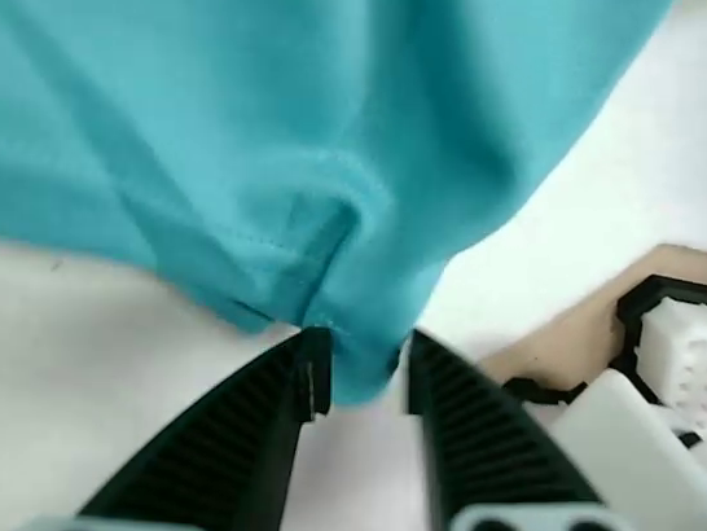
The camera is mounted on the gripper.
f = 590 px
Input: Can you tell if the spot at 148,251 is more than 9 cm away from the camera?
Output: Yes.
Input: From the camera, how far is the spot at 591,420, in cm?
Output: About 16 cm from the camera.
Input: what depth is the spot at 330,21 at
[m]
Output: About 0.11 m from the camera.
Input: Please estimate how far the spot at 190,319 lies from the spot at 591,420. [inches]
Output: About 4 in apart.
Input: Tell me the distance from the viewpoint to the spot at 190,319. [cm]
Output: It's roughly 15 cm from the lens.
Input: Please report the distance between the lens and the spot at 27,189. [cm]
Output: About 11 cm.
